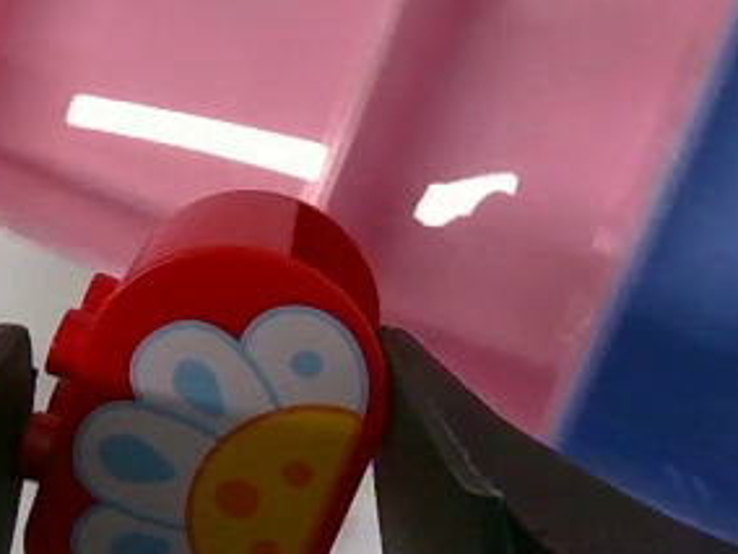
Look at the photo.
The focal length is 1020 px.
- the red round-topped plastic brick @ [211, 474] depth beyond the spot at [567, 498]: 42 millimetres
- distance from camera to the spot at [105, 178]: 341 millimetres
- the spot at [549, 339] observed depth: 315 millimetres
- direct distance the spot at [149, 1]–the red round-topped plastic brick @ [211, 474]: 241 millimetres
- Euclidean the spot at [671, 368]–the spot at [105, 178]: 189 millimetres
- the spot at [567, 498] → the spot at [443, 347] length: 228 millimetres
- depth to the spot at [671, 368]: 309 millimetres
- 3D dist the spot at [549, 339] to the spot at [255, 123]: 114 millimetres
